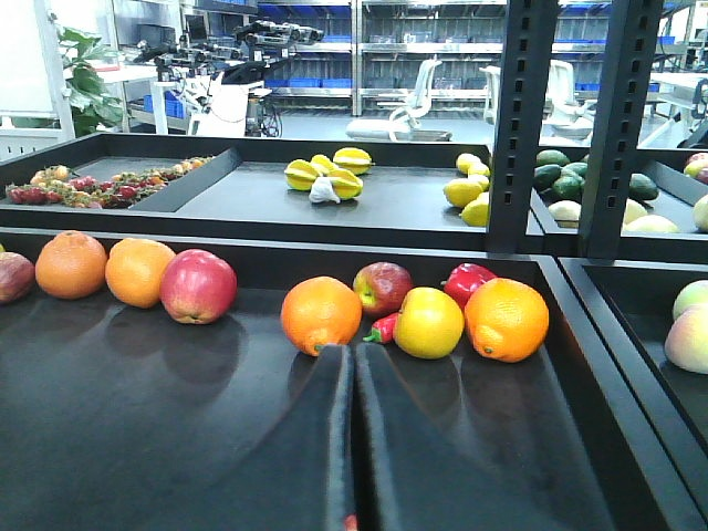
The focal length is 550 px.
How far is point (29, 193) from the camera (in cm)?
118.9
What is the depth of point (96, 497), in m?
0.44
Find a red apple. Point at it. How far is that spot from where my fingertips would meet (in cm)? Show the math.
Where the fingertips would meet: at (355, 382), depth ≈ 12.0 cm
Red apple: at (197, 288), depth ≈ 67.1 cm
Ahead = object depth - fingertip depth = 67.1 - 12.0 = 55.1 cm
Right of the fingertips ≈ -19.4 cm
Down from the fingertips ≈ 2.2 cm
Total distance = √(ahead² + right² + down²) = √(55.1² + (-19.4)² + 2.2²) = 58.5 cm
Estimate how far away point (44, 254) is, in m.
0.75
